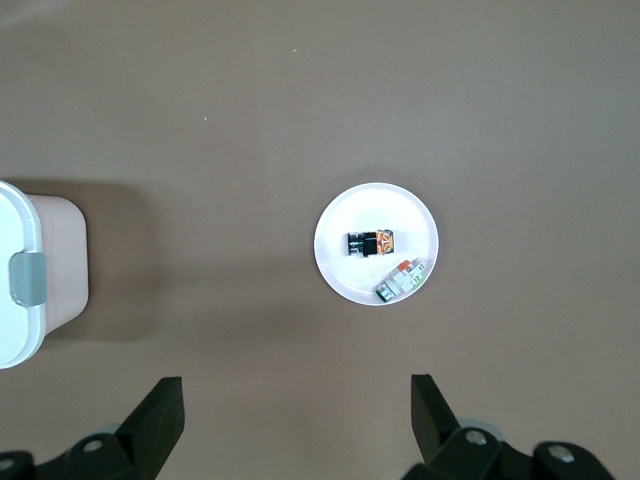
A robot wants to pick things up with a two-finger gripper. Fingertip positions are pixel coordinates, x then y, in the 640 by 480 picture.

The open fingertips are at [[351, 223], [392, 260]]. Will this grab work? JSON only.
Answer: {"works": true}

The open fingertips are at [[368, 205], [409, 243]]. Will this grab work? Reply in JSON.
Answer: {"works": false, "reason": "slips"}

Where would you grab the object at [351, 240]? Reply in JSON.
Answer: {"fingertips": [[367, 224], [371, 260]]}

